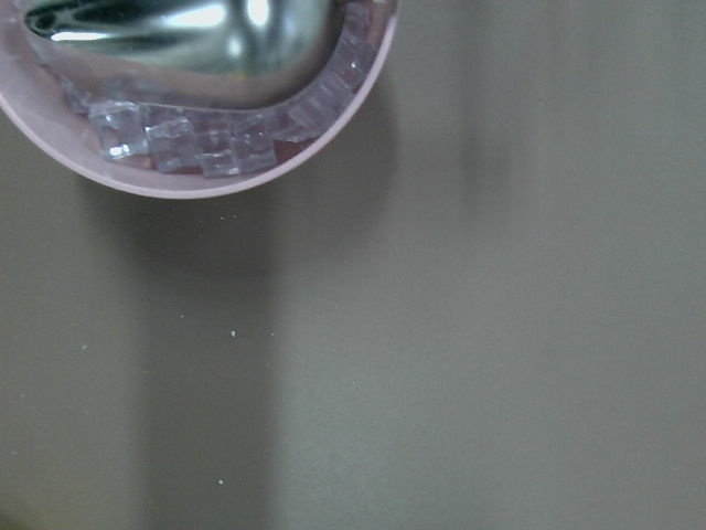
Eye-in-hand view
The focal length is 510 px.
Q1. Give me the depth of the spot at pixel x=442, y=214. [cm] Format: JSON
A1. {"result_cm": 32.3}

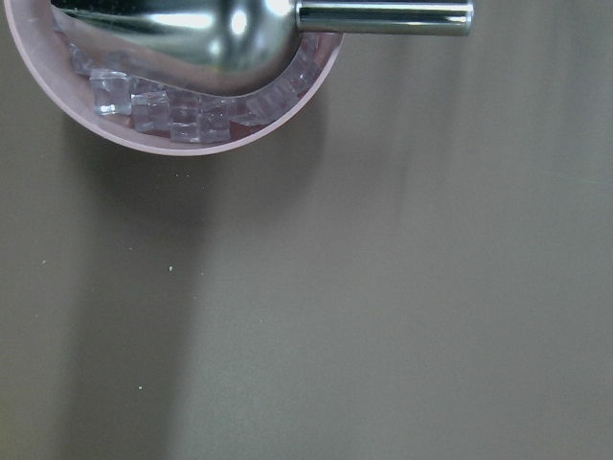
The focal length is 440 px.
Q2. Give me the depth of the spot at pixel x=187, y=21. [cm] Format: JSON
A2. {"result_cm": 24.7}

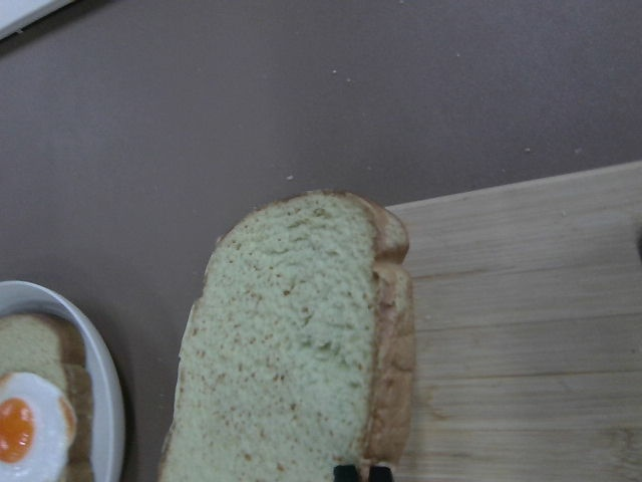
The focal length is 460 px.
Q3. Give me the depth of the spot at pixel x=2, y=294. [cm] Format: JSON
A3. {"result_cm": 33.6}

